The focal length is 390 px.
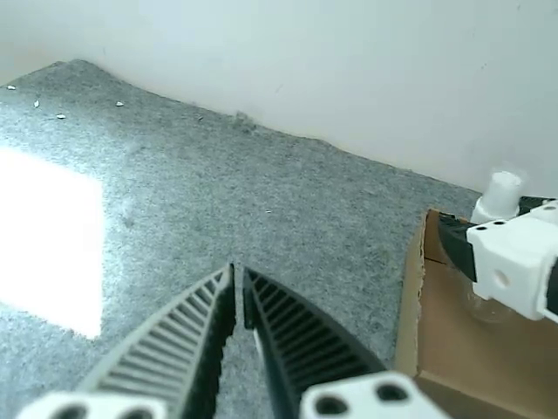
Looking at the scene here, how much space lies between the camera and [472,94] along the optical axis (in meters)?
0.401

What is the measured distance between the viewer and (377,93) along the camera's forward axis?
0.409 m

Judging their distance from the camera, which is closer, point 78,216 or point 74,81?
point 78,216

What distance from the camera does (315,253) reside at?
304 mm

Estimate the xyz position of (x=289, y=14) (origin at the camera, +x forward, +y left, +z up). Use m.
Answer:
(0.365, -0.011, 0.183)

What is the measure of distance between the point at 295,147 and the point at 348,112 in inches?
3.09

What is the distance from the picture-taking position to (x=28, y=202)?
0.303 m

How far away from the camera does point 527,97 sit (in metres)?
0.386

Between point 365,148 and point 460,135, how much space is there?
100 mm

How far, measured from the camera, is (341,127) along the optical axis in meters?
0.431

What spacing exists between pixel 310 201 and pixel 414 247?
0.305 feet

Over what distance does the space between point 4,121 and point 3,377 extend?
247mm

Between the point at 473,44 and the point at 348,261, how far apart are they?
245mm

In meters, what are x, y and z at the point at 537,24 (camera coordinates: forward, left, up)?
(0.349, -0.231, 0.167)

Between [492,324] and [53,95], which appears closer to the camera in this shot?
[492,324]

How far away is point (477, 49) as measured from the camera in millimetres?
374

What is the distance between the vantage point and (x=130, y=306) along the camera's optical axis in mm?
258

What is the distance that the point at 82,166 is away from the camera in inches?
13.26

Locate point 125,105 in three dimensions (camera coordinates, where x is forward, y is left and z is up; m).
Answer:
(0.404, 0.157, 0.109)

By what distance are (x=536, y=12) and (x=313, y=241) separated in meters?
0.283
